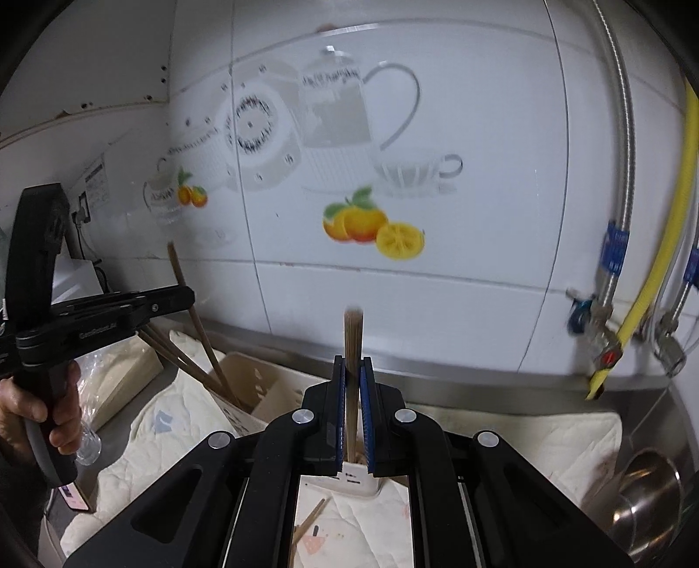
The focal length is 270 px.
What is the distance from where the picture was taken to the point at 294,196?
25.6cm

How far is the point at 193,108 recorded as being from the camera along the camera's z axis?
9.12 inches

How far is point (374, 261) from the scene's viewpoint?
26.4 centimetres

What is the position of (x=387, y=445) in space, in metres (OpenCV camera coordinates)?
(0.011, 0.043, 0.068)

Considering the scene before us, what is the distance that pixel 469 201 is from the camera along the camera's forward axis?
8.06 inches

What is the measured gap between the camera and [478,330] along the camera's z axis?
0.862ft

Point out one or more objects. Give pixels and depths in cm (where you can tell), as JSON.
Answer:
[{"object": "lighter wooden chopstick", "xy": [353, 337], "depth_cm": 10.6}, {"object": "beige holder", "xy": [262, 380], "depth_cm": 28.9}, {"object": "white holder", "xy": [358, 478], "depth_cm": 22.2}, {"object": "steel bowl", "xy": [651, 493]}]

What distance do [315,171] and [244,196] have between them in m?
0.095

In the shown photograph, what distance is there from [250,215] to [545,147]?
308mm

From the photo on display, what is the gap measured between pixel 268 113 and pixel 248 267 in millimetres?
188

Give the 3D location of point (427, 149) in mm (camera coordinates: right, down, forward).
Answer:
(66, -125, 195)

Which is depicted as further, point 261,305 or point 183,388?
point 183,388

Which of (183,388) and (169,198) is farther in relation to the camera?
(183,388)

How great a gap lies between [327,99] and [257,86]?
85mm

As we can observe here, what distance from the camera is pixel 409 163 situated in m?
0.207

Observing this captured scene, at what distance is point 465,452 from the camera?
0.210 ft

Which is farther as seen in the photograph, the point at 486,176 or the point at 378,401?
the point at 486,176

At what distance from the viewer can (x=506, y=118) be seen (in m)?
0.156
